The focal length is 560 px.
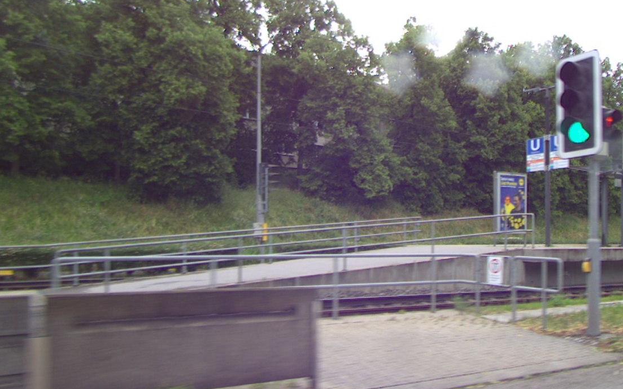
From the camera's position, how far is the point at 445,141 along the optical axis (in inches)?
1717

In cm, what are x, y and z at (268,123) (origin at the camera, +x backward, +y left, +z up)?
(-4496, 331, 537)

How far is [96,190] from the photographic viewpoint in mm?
29335

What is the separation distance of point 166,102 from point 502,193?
18403mm

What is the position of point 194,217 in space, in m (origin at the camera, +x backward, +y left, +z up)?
(-29.92, 6.13, -1.22)

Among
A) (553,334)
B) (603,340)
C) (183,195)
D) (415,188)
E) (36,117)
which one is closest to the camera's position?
(603,340)

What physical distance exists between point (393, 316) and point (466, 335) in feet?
4.37

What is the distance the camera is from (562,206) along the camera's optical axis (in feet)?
164

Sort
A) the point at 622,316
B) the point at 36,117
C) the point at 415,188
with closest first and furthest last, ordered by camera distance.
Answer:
the point at 622,316 → the point at 36,117 → the point at 415,188

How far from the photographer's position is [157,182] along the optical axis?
30.5m

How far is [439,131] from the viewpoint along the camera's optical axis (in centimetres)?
4169

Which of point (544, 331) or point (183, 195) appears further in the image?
point (183, 195)

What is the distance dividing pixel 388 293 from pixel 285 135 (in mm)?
35673

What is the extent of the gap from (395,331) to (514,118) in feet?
138

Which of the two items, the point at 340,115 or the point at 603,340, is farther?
the point at 340,115

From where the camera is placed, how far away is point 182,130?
30.5 metres

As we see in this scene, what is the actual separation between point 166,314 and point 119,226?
23.9 metres

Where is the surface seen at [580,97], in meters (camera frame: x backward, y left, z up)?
(-7.14, -3.54, 1.23)

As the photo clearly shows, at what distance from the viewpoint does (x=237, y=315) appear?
14.7 ft

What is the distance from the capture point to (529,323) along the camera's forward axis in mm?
7699

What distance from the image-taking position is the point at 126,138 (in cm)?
3034

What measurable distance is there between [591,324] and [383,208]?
31917mm

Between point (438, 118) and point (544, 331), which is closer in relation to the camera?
point (544, 331)
